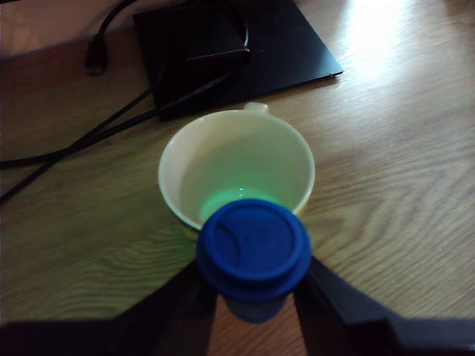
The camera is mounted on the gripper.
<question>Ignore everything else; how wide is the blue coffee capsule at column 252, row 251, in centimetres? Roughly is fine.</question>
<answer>3 centimetres</answer>
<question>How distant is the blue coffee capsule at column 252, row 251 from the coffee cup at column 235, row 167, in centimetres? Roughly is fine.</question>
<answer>14 centimetres</answer>
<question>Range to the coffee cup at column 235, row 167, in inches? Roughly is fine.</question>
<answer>9 inches</answer>
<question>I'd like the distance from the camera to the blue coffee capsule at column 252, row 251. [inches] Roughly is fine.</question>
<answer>4 inches</answer>
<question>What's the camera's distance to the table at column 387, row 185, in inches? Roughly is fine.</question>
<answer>10 inches</answer>
